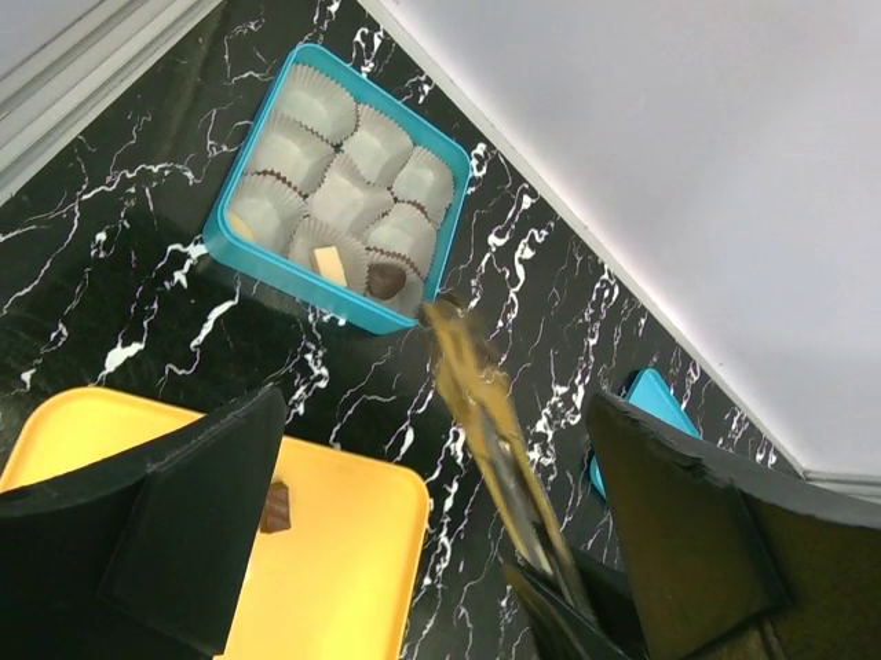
[request] can u tell if the orange tray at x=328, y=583 is left or right of gripper
Use a full sentence.
[reply] From the hand's current position, the orange tray is to the left.
[request] what's the forward distance to the orange tray from the fingertips along the approach axis
Use a full sentence.
[reply] In the gripper's forward direction, the gap from the tips to the orange tray measures 1.7 in.
